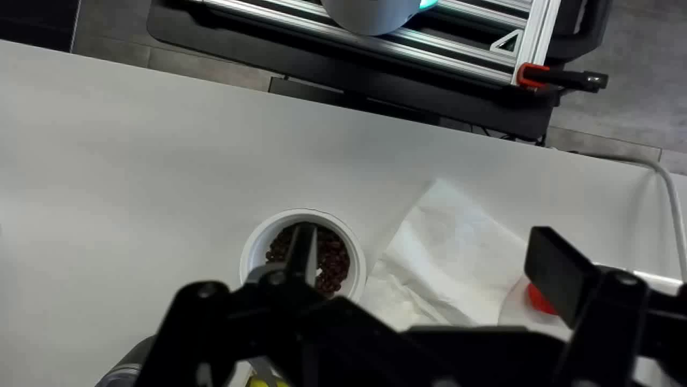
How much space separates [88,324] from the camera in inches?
20.35

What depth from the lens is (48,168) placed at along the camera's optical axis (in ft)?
1.703

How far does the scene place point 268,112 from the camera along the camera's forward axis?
518 millimetres

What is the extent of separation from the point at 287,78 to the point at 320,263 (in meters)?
0.263

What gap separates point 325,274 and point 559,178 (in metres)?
0.333

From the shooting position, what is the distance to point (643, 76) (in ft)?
4.369

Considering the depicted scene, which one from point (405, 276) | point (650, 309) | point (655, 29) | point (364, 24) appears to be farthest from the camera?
point (655, 29)

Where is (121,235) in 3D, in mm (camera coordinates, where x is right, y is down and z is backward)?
(-298, 54, -520)

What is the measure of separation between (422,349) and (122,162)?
543 millimetres

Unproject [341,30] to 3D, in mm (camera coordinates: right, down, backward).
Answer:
(-6, -210, -502)

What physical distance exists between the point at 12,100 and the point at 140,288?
298 millimetres

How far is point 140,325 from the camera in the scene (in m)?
0.517

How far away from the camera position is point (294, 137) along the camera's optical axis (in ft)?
1.702

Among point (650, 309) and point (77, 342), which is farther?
point (77, 342)

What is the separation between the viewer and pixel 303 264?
0.414 feet

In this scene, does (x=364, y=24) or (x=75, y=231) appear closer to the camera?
(x=364, y=24)

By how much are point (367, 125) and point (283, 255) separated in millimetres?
202

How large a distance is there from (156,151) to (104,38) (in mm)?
1087

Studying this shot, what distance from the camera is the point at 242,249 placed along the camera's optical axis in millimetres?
516

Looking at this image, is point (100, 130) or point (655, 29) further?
point (655, 29)

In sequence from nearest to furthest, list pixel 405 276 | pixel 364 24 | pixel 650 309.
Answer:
pixel 650 309
pixel 364 24
pixel 405 276

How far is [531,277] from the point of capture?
0.517 ft

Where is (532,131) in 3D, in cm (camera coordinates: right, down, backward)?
(25.5, -8.7, -54.1)
